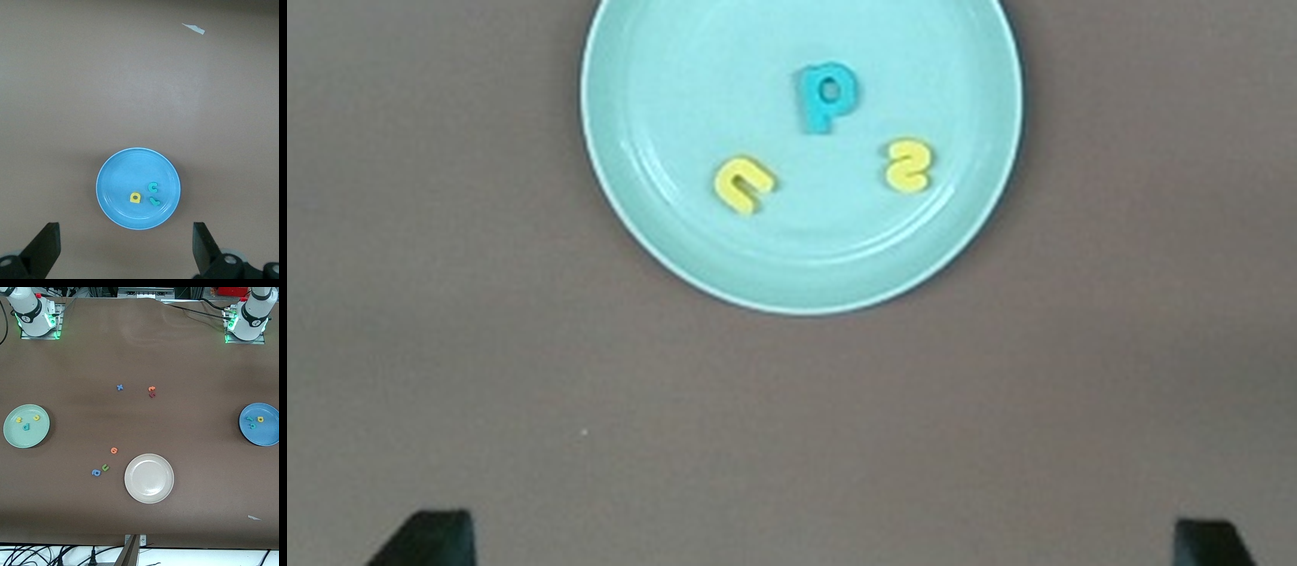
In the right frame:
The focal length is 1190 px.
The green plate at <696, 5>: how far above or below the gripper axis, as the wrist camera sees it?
Approximately 6.6 centimeters up.

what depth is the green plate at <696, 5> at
The depth is 54.4 centimeters.

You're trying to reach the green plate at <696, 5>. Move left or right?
Confirmed: left.

